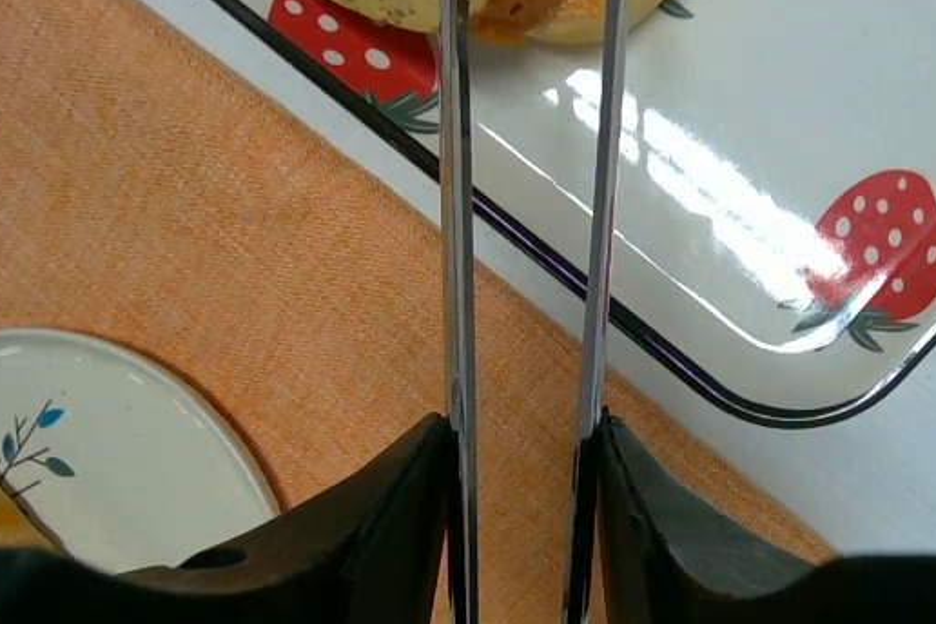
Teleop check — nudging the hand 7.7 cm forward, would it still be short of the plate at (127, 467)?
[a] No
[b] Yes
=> a
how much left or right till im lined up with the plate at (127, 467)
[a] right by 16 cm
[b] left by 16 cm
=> b
